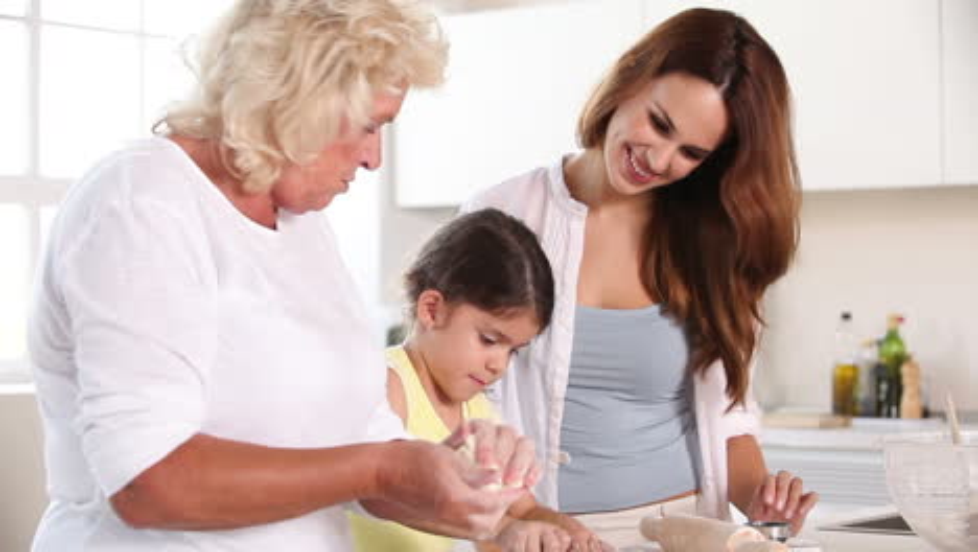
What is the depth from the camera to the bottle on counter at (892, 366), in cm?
416.4
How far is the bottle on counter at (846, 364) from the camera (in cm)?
423.8
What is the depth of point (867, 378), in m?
4.219
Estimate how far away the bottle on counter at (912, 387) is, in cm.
409.8
